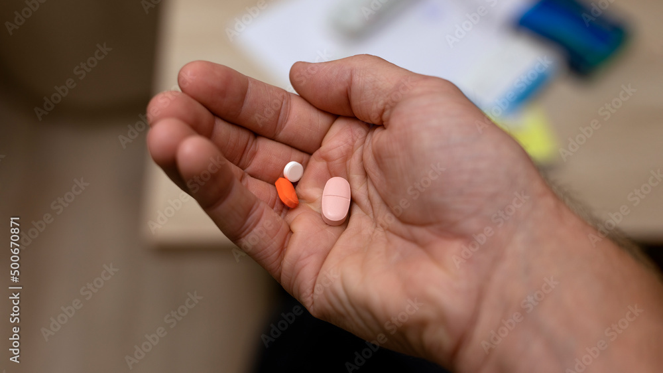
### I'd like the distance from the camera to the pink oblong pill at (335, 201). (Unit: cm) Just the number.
20.1

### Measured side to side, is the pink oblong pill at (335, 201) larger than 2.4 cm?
No.

